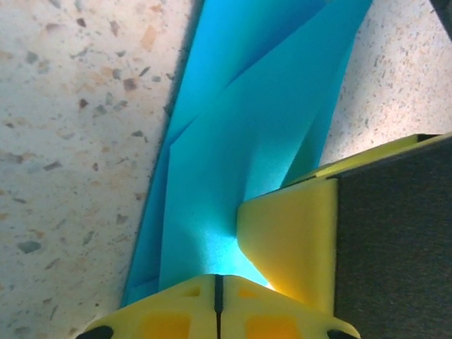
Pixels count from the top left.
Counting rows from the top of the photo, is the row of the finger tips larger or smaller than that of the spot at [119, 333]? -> Smaller
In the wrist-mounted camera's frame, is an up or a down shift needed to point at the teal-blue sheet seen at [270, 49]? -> Up
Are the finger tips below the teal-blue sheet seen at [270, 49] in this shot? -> Yes
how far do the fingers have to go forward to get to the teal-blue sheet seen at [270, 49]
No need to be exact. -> 42 mm
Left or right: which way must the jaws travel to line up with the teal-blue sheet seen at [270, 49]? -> Right
